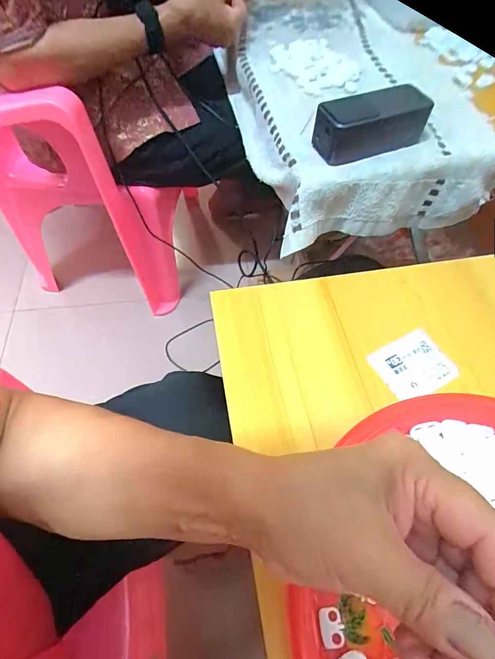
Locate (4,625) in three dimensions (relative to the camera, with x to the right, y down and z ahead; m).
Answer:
(-0.137, 0.166, 0.209)

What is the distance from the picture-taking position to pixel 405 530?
15.3 cm

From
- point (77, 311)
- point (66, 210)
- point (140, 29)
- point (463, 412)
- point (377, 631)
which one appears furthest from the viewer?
point (77, 311)

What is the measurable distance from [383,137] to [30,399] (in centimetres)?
43.5

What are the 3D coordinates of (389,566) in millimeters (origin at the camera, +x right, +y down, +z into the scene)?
(51, 85, 135)

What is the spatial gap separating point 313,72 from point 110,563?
620 mm

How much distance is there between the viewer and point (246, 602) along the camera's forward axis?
58.3 cm

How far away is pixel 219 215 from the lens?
96.0 cm

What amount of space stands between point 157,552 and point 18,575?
140 millimetres

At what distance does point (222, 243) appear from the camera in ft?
3.448

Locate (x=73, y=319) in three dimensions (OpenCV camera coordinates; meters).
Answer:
(-0.445, -0.026, 0.955)

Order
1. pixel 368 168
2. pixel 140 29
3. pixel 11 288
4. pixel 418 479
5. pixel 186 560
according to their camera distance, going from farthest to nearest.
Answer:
1. pixel 11 288
2. pixel 186 560
3. pixel 140 29
4. pixel 368 168
5. pixel 418 479

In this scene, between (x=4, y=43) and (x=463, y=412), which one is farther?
(x=4, y=43)

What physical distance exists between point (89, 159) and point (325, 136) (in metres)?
0.390

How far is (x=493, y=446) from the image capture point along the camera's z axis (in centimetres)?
25.8

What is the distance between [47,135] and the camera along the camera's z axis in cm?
56.2

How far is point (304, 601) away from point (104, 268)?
3.129 ft

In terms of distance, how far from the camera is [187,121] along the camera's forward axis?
0.607 metres

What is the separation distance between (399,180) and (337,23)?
13.12 inches

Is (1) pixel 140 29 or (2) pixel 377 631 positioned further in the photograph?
(1) pixel 140 29

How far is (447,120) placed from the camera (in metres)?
0.464

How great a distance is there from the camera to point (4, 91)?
533 mm

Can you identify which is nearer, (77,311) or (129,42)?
(129,42)
